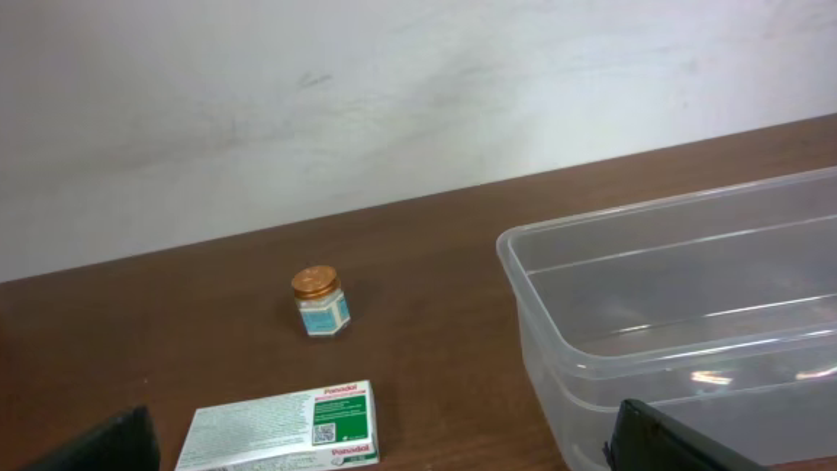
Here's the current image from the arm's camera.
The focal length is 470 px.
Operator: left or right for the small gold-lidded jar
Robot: Left
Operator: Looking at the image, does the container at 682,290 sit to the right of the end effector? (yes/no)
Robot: Yes
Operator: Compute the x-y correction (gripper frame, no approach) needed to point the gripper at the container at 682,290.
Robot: 20.4 centimetres right, then 8.8 centimetres down
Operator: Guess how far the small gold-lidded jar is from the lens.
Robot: ~38.9 centimetres
